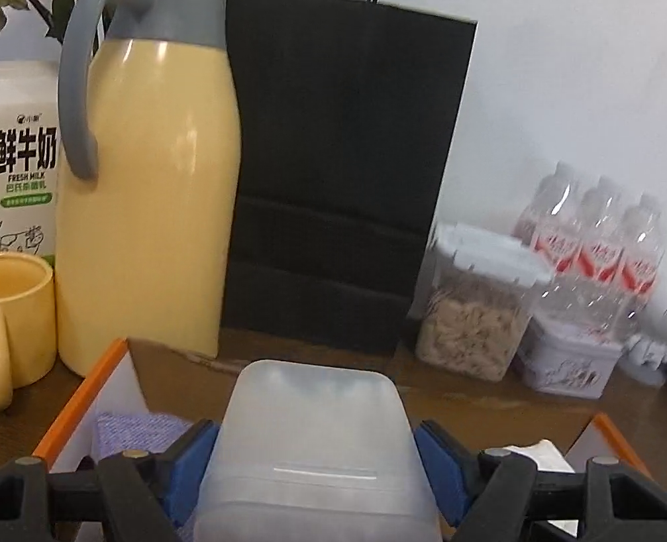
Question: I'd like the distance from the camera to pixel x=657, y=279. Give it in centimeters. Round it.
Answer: 55 cm

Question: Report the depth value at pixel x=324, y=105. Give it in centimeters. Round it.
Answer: 43 cm

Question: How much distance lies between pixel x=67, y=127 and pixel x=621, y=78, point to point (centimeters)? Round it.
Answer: 58 cm

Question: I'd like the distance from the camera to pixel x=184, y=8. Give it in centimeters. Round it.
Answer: 29 cm

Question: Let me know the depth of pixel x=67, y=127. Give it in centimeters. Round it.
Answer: 25 cm

